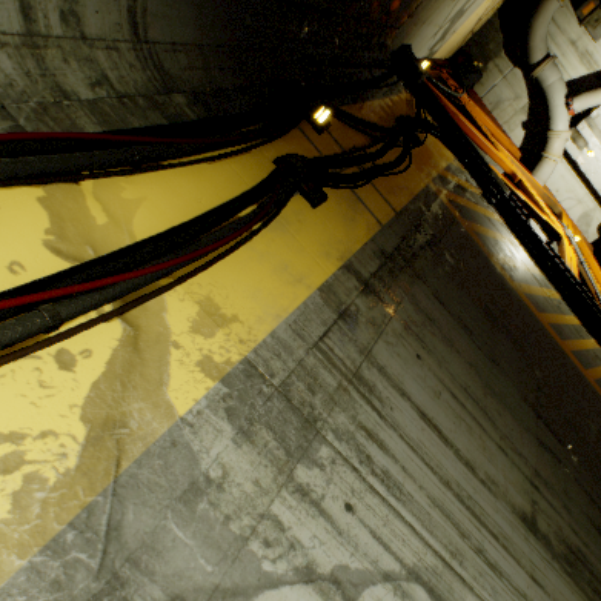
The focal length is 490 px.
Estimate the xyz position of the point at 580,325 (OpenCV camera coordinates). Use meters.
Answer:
(4.07, 0.36, 6.62)

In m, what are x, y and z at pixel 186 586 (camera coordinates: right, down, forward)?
(-0.35, 0.90, 1.53)

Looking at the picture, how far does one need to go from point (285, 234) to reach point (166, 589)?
2014 millimetres

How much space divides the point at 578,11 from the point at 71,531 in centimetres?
1286

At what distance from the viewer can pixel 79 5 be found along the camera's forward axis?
264cm

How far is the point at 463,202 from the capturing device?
5982 mm

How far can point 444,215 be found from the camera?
521 cm

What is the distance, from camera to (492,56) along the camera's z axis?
38.1 ft

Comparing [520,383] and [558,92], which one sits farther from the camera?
[558,92]

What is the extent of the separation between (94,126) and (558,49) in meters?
11.8

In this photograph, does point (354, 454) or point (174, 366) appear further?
point (354, 454)

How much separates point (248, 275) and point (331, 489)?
1.14 meters

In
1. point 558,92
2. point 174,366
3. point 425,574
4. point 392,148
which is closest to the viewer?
point 174,366

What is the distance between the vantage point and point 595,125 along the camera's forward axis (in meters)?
10.8

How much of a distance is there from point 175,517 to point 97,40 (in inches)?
92.4

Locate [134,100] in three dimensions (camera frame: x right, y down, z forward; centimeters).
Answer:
(-83, -102, 284)

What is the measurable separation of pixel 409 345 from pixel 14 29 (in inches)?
99.0

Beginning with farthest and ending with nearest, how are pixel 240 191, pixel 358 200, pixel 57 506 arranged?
pixel 358 200 > pixel 240 191 > pixel 57 506

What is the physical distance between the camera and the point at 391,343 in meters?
3.08

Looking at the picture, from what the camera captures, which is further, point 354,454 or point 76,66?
point 76,66

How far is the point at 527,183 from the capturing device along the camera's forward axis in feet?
33.5

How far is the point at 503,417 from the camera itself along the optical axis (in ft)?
11.5

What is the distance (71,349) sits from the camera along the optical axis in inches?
70.4
